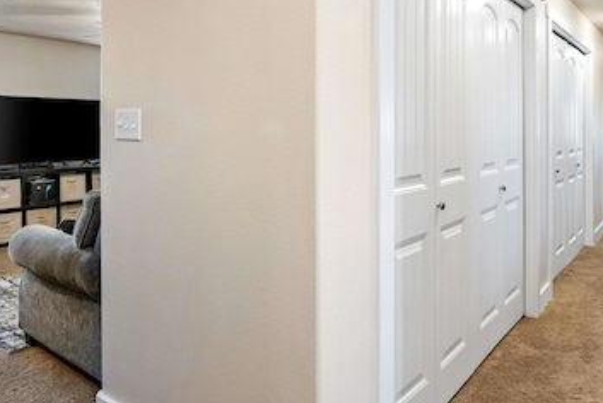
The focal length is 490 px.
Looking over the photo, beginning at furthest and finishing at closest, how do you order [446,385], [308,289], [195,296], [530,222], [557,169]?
[557,169] → [530,222] → [446,385] → [195,296] → [308,289]

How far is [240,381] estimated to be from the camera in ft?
5.40

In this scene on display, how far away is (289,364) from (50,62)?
6.09 metres

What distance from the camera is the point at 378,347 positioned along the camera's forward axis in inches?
64.8

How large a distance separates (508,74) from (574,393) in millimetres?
1717

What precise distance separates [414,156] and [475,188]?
695 mm

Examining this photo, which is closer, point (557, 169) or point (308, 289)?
point (308, 289)

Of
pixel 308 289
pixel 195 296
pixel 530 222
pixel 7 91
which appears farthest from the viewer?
pixel 7 91

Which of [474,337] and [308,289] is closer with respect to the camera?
[308,289]

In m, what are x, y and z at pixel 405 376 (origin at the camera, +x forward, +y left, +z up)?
(1.93, -0.41, -0.66)

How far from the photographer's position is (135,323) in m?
2.05

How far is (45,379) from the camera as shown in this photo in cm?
269

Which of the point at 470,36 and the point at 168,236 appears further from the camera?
the point at 470,36

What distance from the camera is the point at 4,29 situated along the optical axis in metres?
5.69

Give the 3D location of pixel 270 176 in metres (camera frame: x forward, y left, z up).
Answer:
(1.47, 0.09, 0.08)

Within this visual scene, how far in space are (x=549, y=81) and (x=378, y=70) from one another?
2.40 m

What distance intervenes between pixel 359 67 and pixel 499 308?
1930 millimetres

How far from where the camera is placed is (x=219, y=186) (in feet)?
5.37

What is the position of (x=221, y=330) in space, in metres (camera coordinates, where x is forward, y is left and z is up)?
(1.68, 0.25, -0.41)

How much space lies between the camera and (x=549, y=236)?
3.42m

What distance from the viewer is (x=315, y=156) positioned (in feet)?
4.46

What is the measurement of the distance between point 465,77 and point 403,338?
1244 millimetres

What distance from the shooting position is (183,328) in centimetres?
183
